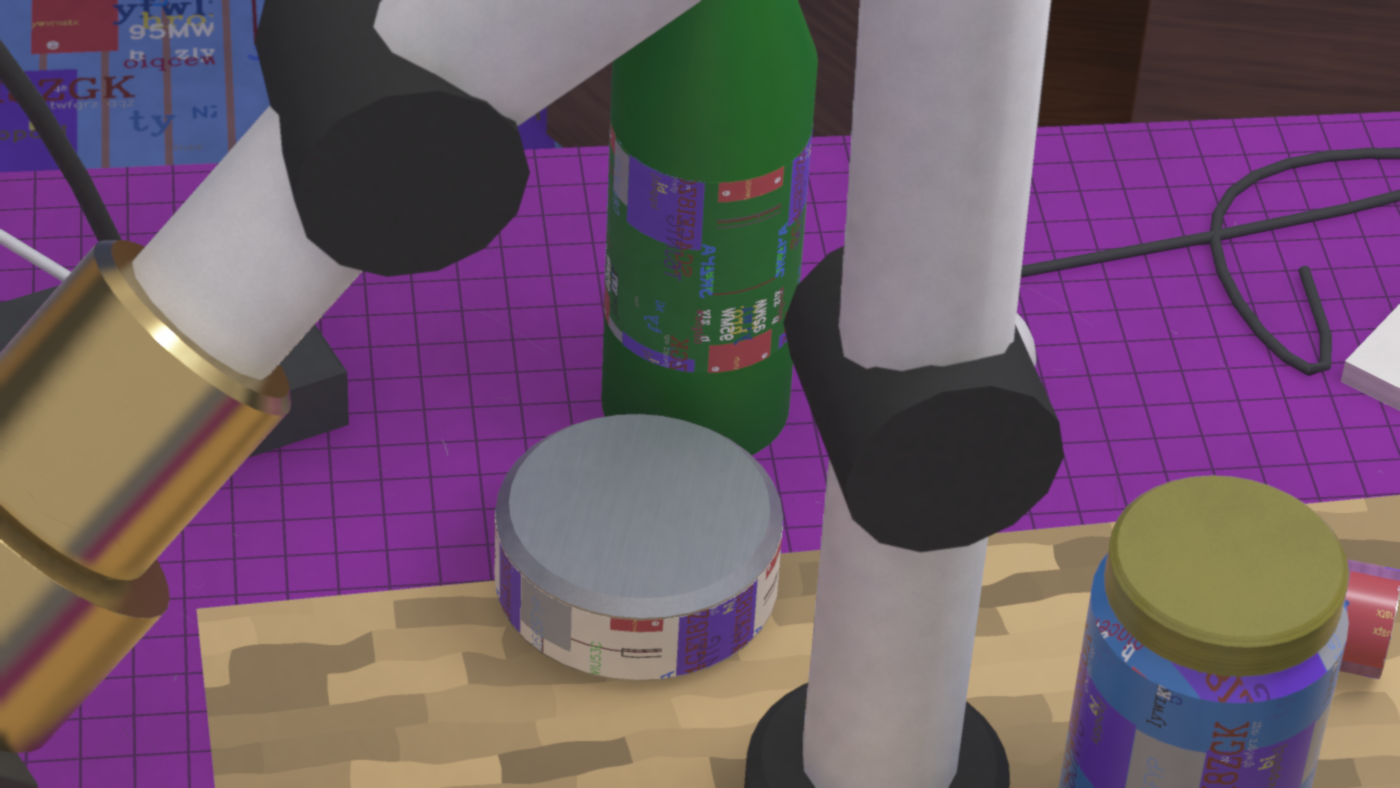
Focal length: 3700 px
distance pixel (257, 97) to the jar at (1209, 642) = 1787mm.
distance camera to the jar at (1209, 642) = 942mm.
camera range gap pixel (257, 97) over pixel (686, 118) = 1589mm.
